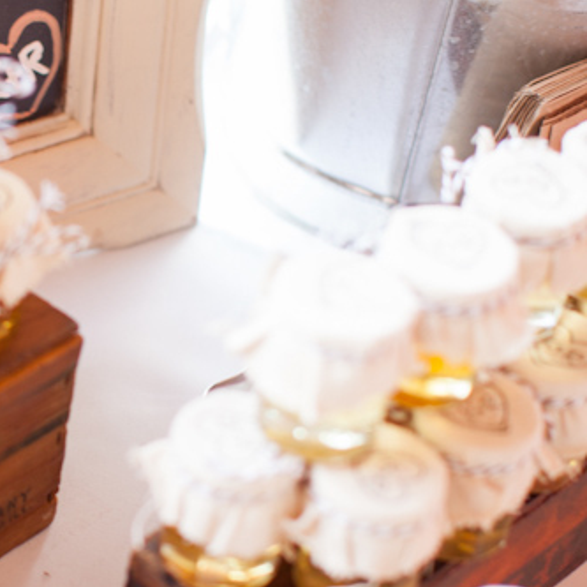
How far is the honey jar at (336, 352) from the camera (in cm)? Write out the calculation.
Edges: (325, 246), (325, 458)
True size ≈ 8.8 cm
Apparent size = 458 − 246 = 212 px
Focal length ≈ 1620 px
Depth = focal length × true size ÷ apparent size = 1620 × 8.8 ÷ 212 = 67.2 cm
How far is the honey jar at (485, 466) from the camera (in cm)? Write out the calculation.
Edges: (481, 374), (480, 555)
True size ≈ 8.2 cm
Apparent size = √((481 − 480)² + (555 − 374)²) = 181 px
Depth = focal length × true size ÷ apparent size = 1620 × 8.2 ÷ 181 = 73.4 cm
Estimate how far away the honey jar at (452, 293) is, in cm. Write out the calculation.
Edges: (434, 204), (465, 398)
True size ≈ 8.4 cm
Apparent size = √((465 − 434)² + (398 − 204)²) = 196 px
Depth = focal length × true size ÷ apparent size = 1620 × 8.4 ÷ 196 = 69.4 cm
